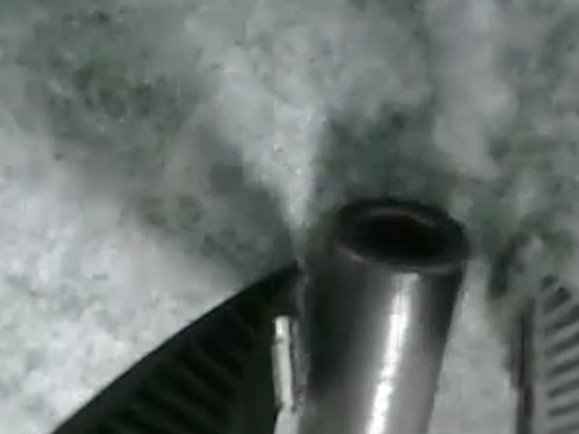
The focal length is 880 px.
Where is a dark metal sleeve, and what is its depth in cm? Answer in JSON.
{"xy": [374, 343], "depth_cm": 10.9}
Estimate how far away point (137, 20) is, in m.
0.106
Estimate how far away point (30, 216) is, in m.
0.118
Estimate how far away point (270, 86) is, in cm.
10.9
